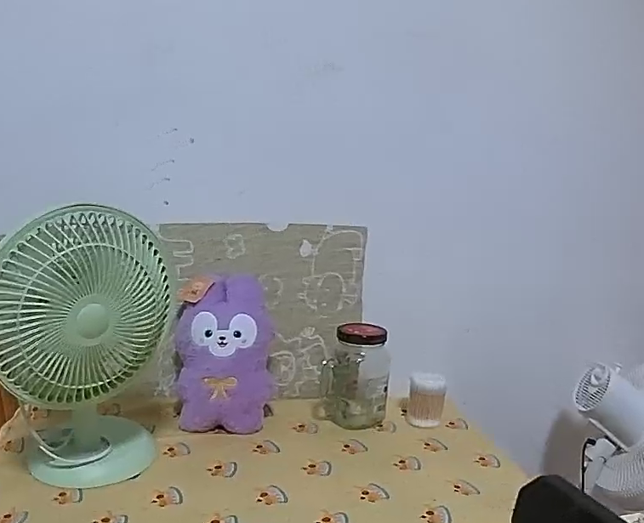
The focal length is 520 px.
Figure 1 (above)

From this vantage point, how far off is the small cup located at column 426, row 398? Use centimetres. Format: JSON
{"result_cm": 74.2}
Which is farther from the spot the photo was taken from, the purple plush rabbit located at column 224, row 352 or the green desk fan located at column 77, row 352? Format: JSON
{"result": "purple plush rabbit"}
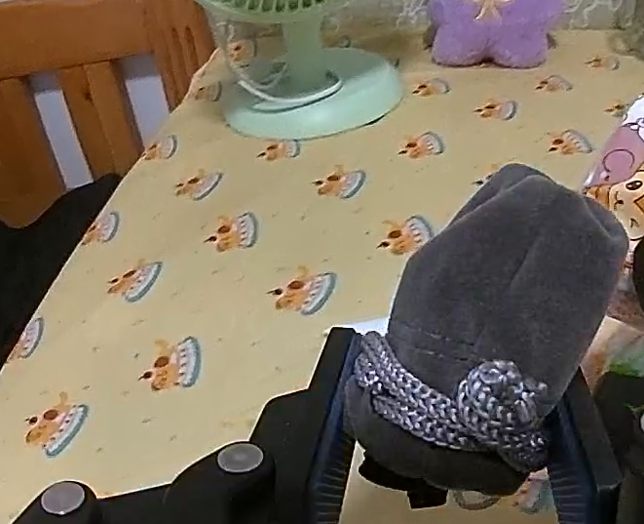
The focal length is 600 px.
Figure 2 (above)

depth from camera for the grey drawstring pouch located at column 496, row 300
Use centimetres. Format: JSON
{"result_cm": 8.6}
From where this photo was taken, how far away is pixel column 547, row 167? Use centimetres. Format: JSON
{"result_cm": 41.4}
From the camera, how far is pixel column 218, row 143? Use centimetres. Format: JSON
{"result_cm": 51.8}
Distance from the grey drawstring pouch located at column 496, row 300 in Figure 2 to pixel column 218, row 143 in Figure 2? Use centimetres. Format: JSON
{"result_cm": 46.1}
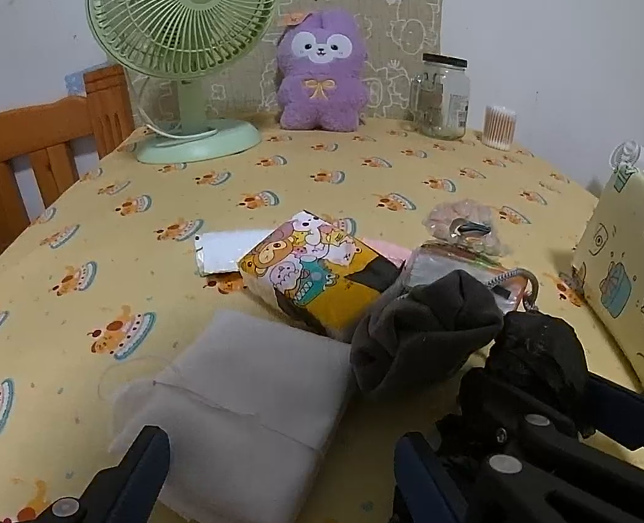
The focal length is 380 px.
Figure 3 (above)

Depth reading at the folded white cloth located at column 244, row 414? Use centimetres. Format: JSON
{"result_cm": 11.9}
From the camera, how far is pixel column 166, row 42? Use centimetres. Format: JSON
{"result_cm": 32.4}
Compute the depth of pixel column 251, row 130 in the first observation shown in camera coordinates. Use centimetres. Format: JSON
{"result_cm": 76.0}
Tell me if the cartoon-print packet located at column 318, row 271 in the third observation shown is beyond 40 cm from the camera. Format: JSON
{"result": false}
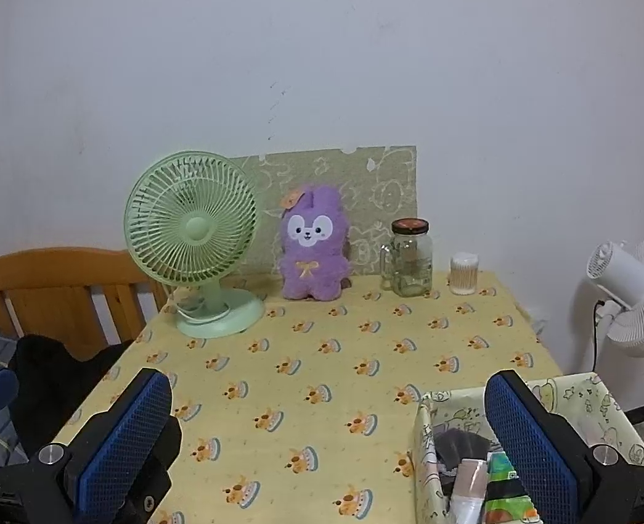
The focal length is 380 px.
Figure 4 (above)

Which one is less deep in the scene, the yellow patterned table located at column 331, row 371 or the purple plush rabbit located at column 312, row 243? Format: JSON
{"result": "yellow patterned table"}
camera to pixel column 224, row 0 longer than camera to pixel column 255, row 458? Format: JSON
{"result": true}
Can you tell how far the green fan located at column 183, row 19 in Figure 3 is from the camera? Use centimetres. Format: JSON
{"result_cm": 31.4}
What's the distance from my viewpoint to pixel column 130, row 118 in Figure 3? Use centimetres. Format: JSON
{"result_cm": 60.2}
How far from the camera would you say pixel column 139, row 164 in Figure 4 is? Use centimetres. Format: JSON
{"result_cm": 78.6}
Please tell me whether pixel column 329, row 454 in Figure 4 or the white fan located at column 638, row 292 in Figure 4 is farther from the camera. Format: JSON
{"result": "white fan located at column 638, row 292 in Figure 4"}
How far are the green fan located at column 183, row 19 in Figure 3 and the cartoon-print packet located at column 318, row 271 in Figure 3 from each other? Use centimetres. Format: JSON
{"result_cm": 32.2}
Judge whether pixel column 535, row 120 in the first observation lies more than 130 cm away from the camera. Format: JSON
{"result": false}
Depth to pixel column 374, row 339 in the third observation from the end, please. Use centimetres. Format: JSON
{"result_cm": 10.0}
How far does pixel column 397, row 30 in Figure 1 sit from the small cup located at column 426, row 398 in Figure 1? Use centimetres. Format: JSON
{"result_cm": 57.9}
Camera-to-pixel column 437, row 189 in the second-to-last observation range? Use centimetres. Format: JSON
{"result_cm": 37.0}
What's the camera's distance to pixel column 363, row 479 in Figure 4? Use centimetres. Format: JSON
{"result_cm": 34.7}
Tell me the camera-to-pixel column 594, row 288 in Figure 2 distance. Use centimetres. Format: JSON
{"result_cm": 8.2}
